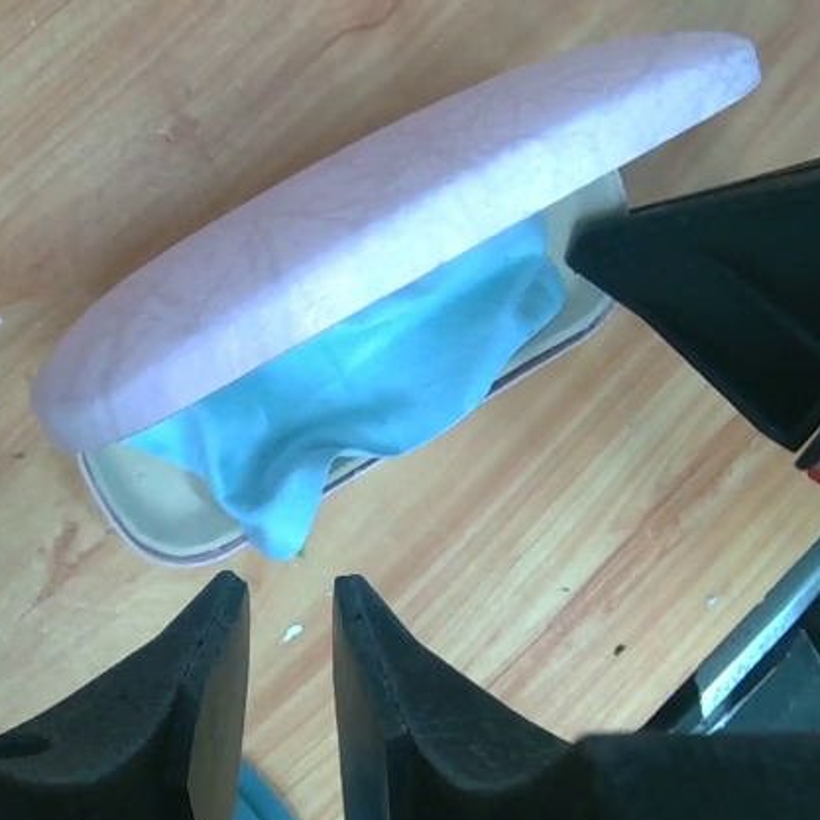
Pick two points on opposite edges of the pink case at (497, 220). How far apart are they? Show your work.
True size: about 17.1 cm
Edge pixels: (85, 469), (755, 65)
Size in the image = sqrt((755 - 85)^2 + (469 - 65)^2) = 782 px
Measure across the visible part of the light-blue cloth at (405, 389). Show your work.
True size: about 11.3 cm
Edge pixels: (215, 495), (564, 301)
Size in the image = sqrt((564 - 215)^2 + (495 - 301)^2) = 399 px
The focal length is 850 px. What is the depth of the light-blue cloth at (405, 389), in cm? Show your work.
Depth = focal length * true size / size in the image = 850 * 11.3 / 399 = 24.1 cm
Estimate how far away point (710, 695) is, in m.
0.324
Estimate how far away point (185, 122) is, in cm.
20.5
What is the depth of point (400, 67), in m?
0.219
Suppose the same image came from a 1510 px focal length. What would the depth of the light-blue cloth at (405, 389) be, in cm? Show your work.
Depth = focal length * true size / size in the image = 1510 * 11.3 / 399 = 42.8 cm
